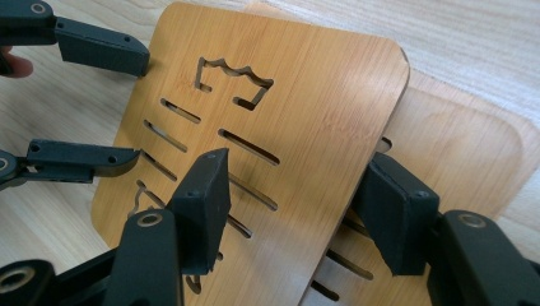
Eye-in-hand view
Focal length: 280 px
Locate a slotted board with one point.
(319,96)

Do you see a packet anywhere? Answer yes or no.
No.

